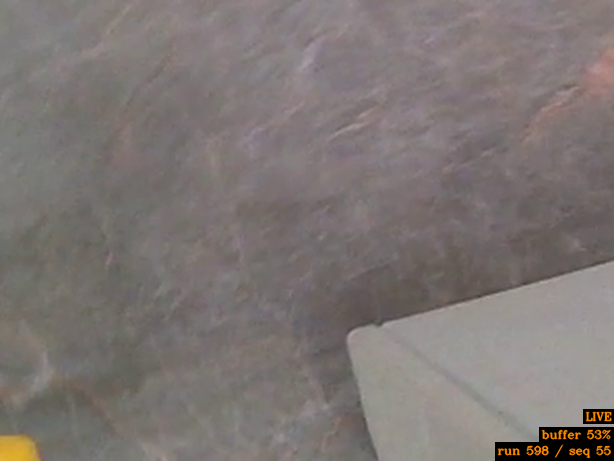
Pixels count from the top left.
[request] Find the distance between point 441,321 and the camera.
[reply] 7.6 inches
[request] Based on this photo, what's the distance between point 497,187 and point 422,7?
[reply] 2.0 inches
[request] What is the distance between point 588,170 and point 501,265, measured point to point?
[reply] 1.4 inches
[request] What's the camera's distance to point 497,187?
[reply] 8.1 inches
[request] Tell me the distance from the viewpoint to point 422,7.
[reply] 7.7 inches
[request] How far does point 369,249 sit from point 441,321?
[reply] 1.0 inches
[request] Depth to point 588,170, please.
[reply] 8.3 inches
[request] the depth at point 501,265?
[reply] 8.2 inches
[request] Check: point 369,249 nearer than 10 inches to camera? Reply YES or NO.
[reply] YES
